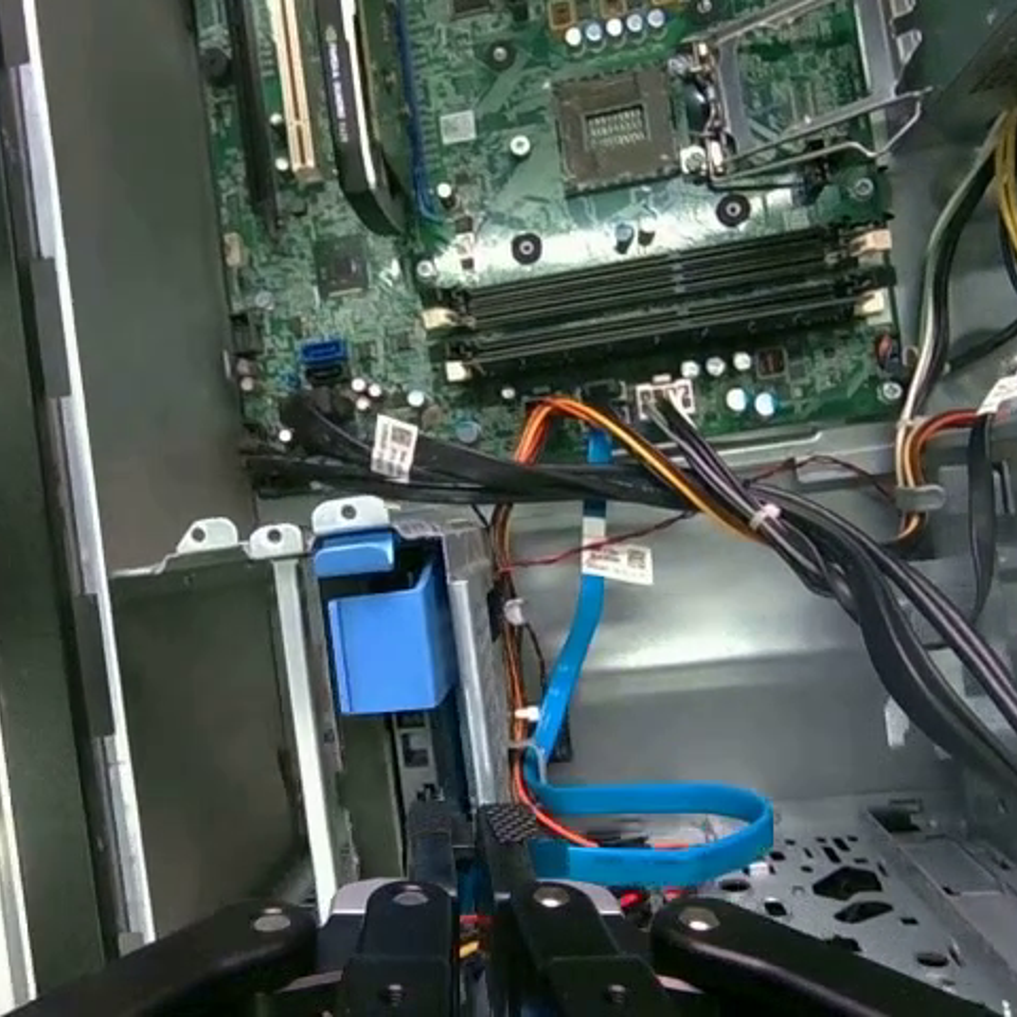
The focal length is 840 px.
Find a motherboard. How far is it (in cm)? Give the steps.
Location: (494, 202)
Edges: (223, 226), (884, 226)
Size in the image = 884 - 223 = 661 px
Physical size ≈ 24.5 cm
Distance from the camera = focal length · physical size / size in the image = 840 · 24.5 / 661 = 31.1 cm
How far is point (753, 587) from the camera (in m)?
0.32
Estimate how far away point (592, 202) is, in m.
0.31
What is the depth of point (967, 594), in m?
0.23
